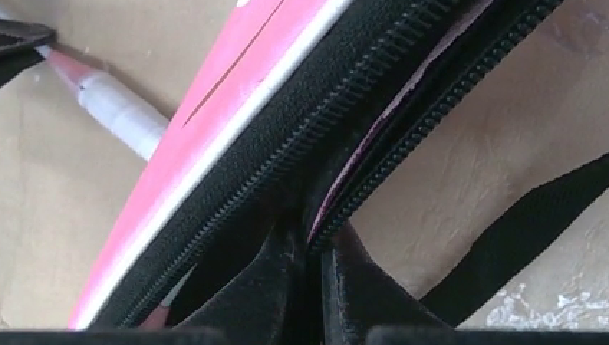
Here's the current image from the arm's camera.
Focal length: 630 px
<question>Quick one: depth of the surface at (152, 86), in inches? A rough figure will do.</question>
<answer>14in.</answer>
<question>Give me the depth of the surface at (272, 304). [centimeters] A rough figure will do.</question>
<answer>9cm.</answer>
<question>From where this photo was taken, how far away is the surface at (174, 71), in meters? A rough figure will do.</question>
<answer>0.36m.</answer>
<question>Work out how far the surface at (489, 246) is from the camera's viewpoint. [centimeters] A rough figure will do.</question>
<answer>27cm.</answer>
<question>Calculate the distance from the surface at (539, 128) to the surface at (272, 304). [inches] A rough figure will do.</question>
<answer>8in.</answer>
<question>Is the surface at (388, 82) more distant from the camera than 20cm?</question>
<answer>No.</answer>
